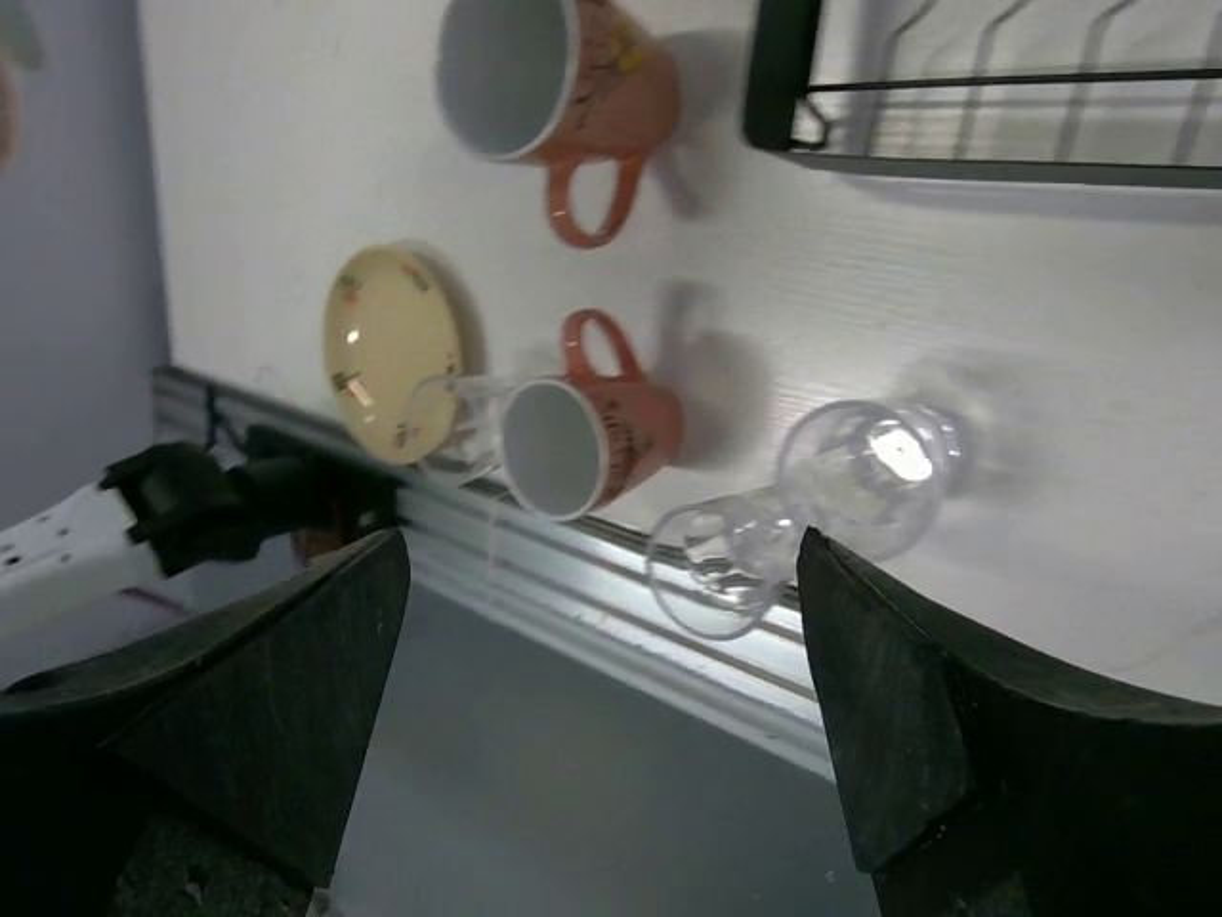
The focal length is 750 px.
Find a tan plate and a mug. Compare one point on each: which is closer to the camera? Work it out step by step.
Tan plate: at (388, 323), depth ≈ 53.8 cm
Mug: at (587, 434), depth ≈ 36.6 cm
Comparison: 36.6 < 53.8
Closer to the camera: mug
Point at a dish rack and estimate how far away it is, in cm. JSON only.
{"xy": [982, 90], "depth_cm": 29.4}
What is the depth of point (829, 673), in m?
0.123
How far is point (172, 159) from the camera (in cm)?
68.5
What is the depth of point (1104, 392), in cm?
29.4
